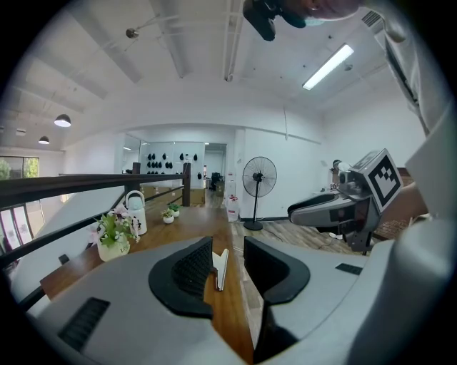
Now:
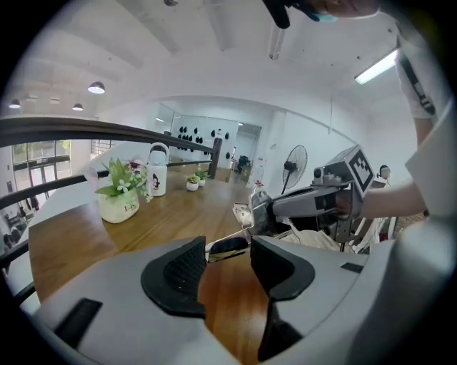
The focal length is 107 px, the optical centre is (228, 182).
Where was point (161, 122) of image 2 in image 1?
[129, 150]
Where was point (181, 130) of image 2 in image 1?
[150, 157]
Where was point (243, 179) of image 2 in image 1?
[219, 195]
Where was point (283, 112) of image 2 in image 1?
[242, 129]
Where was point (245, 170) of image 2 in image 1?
[219, 186]
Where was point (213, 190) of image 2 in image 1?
[189, 218]
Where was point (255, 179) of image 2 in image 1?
[229, 194]
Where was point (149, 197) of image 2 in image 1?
[138, 238]
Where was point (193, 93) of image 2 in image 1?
[158, 121]
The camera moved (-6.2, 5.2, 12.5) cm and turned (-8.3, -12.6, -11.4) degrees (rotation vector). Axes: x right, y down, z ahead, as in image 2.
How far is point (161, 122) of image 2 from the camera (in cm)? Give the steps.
Match in image 1: (129, 150)
Lens distortion: too large to triangulate
Estimated depth ~ 348.0 cm
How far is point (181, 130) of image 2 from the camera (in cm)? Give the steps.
Match in image 1: (150, 157)
Lens distortion: too large to triangulate
Estimated depth ~ 412.9 cm
